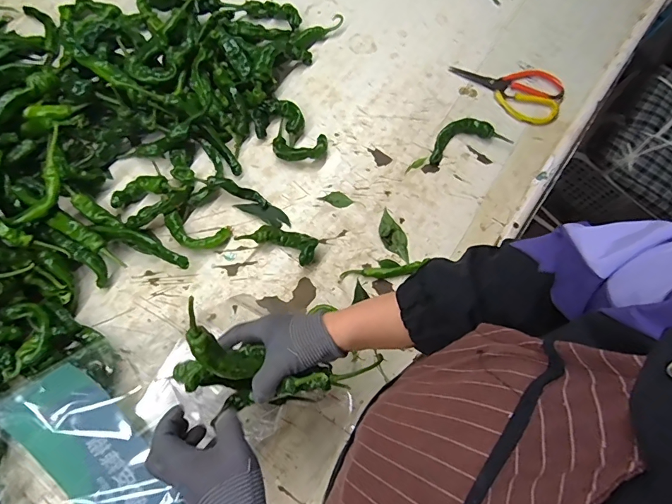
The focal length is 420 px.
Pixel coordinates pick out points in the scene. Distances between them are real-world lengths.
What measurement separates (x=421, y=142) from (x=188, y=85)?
35.0 cm

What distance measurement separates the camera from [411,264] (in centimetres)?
56.2

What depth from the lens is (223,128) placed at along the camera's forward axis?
0.597 meters

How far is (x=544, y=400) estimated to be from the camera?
0.643ft

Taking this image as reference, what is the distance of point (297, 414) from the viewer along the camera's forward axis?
516mm

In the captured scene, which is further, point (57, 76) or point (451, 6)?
point (451, 6)

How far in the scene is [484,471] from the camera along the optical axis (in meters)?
0.193

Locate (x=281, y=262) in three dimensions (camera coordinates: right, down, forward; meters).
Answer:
(-0.074, 0.014, 0.569)

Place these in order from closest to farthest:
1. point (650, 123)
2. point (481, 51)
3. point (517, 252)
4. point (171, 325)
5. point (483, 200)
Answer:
1. point (517, 252)
2. point (171, 325)
3. point (483, 200)
4. point (481, 51)
5. point (650, 123)

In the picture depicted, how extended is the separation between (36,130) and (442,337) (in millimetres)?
599

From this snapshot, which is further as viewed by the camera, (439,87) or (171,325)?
(439,87)

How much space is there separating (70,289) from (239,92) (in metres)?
0.339

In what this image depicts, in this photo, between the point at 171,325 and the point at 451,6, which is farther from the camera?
the point at 451,6

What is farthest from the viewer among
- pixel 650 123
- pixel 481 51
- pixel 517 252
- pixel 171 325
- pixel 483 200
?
pixel 650 123

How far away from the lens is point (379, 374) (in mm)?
528

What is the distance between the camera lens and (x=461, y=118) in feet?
2.105

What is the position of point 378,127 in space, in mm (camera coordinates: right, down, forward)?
(63, -187, 631)

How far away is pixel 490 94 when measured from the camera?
655 mm

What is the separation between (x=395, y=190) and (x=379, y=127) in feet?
0.345

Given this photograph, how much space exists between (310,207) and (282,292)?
5.00 inches

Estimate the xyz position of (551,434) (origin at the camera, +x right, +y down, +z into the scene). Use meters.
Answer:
(0.095, 0.080, 0.184)

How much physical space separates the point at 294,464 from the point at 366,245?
0.289m

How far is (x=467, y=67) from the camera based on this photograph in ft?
2.225
